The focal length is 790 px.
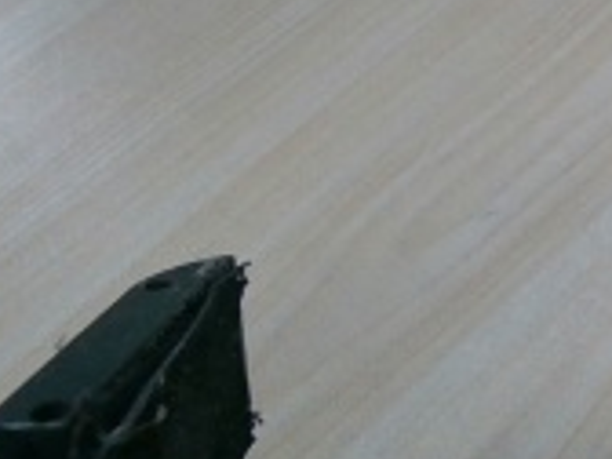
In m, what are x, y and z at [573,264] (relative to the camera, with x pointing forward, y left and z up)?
(0.152, -0.054, -0.007)

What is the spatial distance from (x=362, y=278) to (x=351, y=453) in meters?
0.037

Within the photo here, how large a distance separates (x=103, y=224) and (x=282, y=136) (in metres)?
0.045

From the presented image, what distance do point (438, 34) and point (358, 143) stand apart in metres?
0.037

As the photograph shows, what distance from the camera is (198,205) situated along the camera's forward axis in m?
0.189

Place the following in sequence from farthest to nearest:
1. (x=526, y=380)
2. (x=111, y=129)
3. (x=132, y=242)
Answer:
1. (x=111, y=129)
2. (x=132, y=242)
3. (x=526, y=380)

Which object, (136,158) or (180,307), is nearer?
(180,307)

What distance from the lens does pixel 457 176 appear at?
172 millimetres

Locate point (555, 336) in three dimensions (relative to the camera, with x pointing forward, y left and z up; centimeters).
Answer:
(14.5, -4.8, -2.1)

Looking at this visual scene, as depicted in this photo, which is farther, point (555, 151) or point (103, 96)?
point (103, 96)

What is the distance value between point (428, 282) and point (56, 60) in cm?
12.7

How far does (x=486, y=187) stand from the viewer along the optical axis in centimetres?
16.8

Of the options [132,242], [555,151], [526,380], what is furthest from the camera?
[132,242]

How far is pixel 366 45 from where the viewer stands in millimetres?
201

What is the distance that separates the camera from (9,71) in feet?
0.767

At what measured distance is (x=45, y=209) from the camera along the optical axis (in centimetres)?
20.2

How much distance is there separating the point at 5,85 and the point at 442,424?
153mm

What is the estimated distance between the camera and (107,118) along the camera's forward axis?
21.3cm

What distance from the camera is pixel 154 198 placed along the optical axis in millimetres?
194

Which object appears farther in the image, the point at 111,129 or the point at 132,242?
the point at 111,129

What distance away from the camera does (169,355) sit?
0.081 m

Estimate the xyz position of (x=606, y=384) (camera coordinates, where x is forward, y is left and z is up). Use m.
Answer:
(0.138, -0.055, -0.029)

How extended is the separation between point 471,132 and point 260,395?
7.3 cm
